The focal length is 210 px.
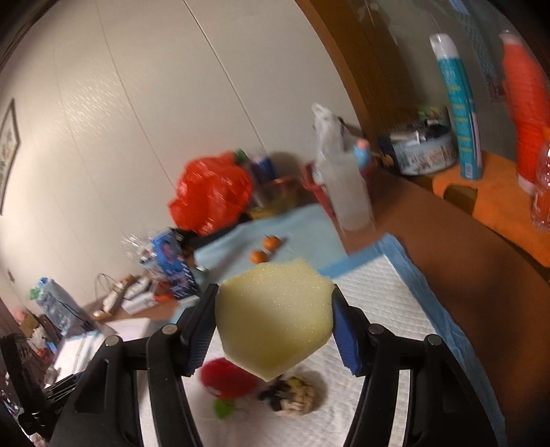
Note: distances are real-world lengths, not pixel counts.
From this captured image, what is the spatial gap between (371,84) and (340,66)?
129 mm

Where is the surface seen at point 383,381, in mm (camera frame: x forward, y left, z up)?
(46, -34, -46)

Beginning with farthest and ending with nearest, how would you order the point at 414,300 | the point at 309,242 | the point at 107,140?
the point at 107,140, the point at 309,242, the point at 414,300

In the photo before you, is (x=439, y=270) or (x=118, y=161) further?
(x=118, y=161)

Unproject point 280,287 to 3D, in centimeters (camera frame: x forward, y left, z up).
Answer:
(11.0, -0.4, -2.9)

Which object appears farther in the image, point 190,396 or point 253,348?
point 190,396

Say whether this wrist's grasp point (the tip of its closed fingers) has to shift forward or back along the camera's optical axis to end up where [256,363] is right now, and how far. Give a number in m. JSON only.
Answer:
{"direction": "back", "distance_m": 0.037}

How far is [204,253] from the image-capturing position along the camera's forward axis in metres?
0.599

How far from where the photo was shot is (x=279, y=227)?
1.835 feet

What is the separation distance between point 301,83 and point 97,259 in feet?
4.507

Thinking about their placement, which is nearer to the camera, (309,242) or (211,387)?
(211,387)

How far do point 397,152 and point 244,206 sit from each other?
444 mm

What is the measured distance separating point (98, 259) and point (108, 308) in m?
0.364

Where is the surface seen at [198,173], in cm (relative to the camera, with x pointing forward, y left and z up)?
(56.0, 21.3, 16.7)

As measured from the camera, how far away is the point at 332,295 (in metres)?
0.105

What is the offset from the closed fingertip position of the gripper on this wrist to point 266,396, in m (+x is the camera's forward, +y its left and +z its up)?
(0.062, 0.009, -0.154)

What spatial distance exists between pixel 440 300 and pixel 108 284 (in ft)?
4.999

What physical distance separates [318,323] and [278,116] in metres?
0.758

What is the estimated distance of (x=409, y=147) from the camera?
43.1 centimetres

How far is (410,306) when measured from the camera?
219 mm

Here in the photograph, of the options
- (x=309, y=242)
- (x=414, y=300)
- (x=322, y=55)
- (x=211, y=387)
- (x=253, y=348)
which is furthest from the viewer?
(x=322, y=55)

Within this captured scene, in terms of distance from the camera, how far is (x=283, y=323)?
9.7cm

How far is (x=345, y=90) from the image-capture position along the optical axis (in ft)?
2.112

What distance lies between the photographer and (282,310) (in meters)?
0.101

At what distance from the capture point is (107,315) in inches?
28.28

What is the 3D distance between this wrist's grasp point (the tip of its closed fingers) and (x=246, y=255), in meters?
0.394

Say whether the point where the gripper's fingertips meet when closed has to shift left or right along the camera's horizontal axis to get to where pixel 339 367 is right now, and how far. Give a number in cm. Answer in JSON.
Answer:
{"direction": "right", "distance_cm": 7.7}
